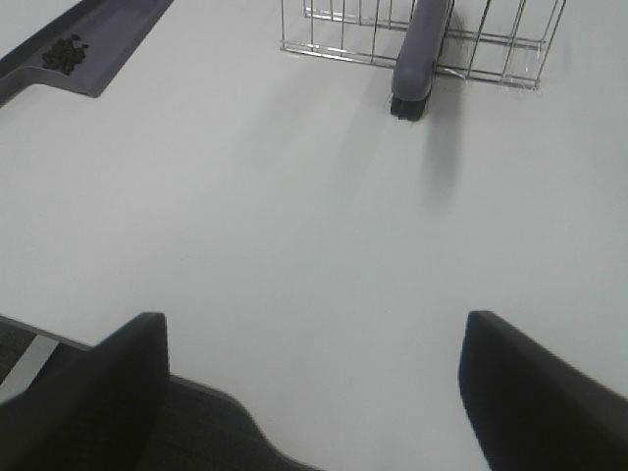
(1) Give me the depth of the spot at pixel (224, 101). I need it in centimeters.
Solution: 54.1
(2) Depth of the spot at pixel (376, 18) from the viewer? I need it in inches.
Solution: 23.1
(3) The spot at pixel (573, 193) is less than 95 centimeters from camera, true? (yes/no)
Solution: yes
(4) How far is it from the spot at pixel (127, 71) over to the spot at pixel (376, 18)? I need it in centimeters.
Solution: 29.9
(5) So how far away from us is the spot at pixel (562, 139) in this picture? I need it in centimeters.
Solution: 49.6
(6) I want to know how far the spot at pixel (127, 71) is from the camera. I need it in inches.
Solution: 22.7
